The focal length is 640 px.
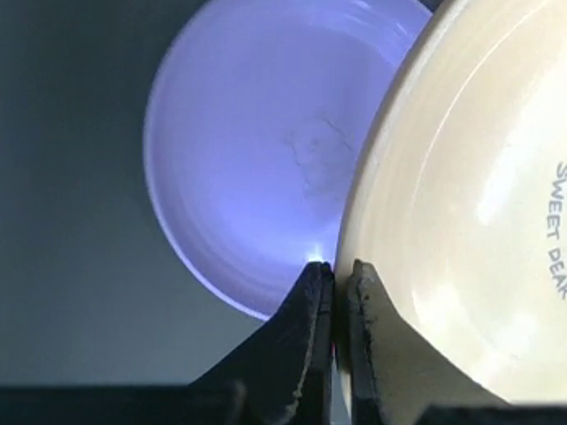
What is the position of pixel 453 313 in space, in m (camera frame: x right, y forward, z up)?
(0.046, 0.171, -0.027)

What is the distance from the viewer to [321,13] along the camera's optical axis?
0.358 metres

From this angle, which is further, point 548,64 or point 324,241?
point 324,241

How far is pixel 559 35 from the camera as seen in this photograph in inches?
5.87

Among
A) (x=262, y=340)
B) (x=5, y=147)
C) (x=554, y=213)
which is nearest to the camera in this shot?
(x=262, y=340)

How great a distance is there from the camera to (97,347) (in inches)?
14.02

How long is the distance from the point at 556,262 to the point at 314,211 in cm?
20.7

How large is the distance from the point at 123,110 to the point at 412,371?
0.951 feet

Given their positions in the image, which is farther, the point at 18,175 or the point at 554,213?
the point at 18,175

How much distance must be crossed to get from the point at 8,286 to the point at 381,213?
25.7 cm

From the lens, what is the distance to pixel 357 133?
0.378 meters

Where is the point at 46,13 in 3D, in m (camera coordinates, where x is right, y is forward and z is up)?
(-0.119, 0.328, 0.100)

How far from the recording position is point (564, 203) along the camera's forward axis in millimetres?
172

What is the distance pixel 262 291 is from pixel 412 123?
235 millimetres

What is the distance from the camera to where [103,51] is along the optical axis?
0.339 meters

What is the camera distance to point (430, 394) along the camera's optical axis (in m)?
0.034

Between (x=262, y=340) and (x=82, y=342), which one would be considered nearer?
(x=262, y=340)

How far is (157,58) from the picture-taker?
1.136 feet

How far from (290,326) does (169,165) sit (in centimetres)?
24.4

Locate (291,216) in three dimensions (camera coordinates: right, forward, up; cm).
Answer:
(0.5, 37.2, -0.2)

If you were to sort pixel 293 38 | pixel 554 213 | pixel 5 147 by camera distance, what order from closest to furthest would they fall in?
pixel 554 213 < pixel 5 147 < pixel 293 38

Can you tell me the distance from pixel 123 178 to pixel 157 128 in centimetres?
3.8

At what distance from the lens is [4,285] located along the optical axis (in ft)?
1.112
